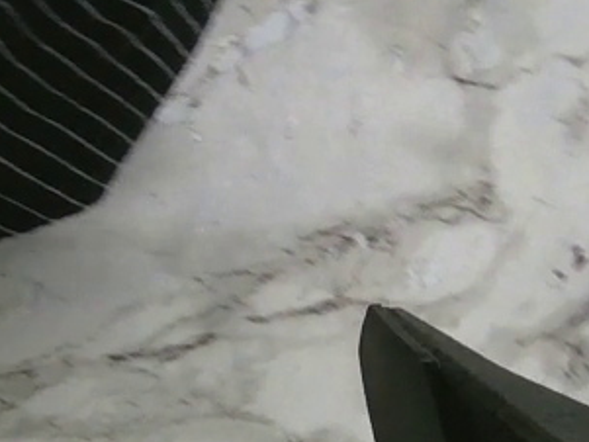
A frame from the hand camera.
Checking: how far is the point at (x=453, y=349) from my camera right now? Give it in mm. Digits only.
122
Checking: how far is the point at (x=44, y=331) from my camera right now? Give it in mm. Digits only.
181
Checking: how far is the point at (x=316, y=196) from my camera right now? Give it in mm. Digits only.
210
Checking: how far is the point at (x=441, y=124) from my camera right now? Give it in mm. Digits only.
223
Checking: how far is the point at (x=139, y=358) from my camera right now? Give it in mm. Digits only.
199
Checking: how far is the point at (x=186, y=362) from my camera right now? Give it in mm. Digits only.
208
